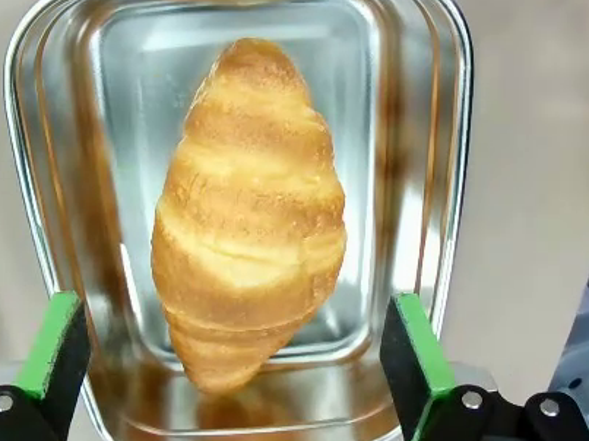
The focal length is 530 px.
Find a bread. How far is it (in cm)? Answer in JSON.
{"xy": [250, 231], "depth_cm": 15.9}
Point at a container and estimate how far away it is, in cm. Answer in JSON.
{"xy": [110, 56], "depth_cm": 18.5}
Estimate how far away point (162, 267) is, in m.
0.17
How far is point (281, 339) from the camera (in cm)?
18.3
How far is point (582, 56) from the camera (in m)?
0.19
